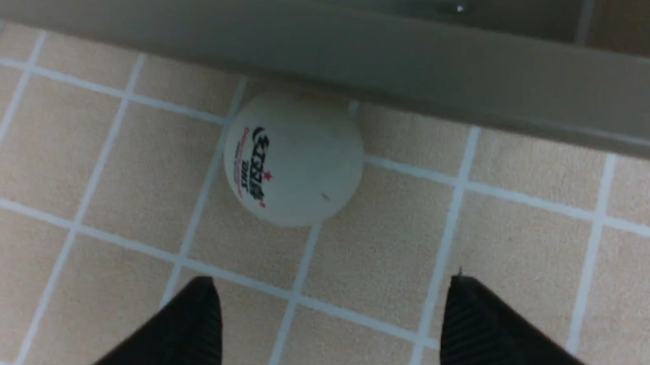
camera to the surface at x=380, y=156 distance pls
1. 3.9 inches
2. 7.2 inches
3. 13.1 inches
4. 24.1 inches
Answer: 2
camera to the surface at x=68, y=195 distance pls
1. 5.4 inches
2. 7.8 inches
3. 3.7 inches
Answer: 2
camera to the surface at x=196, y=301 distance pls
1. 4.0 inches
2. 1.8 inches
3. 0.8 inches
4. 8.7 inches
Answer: 1
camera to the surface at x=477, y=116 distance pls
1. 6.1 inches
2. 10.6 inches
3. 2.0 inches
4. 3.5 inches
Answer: 4
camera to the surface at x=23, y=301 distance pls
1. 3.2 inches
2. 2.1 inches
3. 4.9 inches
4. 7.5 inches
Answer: 4
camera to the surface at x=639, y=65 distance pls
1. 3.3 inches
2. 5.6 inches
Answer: 1
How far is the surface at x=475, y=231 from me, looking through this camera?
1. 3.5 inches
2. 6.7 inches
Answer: 2
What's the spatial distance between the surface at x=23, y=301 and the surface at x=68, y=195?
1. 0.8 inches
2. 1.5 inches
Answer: 2
